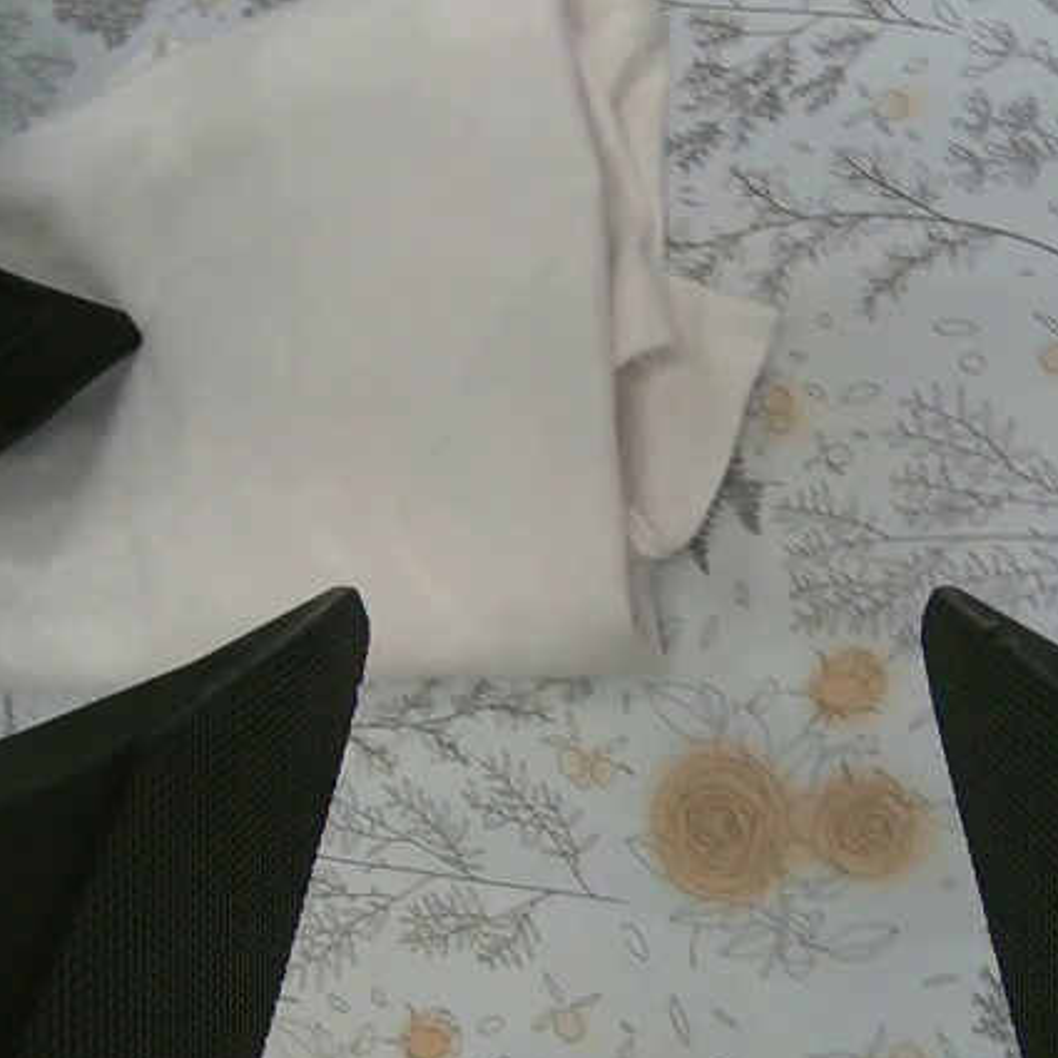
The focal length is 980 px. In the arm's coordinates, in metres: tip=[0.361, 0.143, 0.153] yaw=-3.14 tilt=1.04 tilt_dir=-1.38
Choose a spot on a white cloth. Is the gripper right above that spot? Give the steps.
White cloth: pixel (426, 382)
Spot straight below the gripper: (795, 615)
Gap right in the image ≈ -0.113 m
Gap up in the image ≈ 0.073 m
Image right, in the arm's axes = (cos(yaw), sin(yaw)) = (cos(-3.14), sin(-3.14)) = (-1.000, -0.002)
Image up, in the arm's axes = (-sin(yaw), cos(yaw)) = (0.002, -1.000)
Move = gap right × image right + gap up × image up = -0.113 × (-1.000, -0.002) + 0.073 × (0.002, -1.000) = (0.113, -0.073) m
Goal = tip + move = (0.361, 0.143) + (0.113, -0.073) = (0.474, 0.070) m
Distance to move = √(0.113² + (-0.073)²) = 0.135 m
Lined up (within 0.02 m)? 0.135 ≥ 0.02, so no
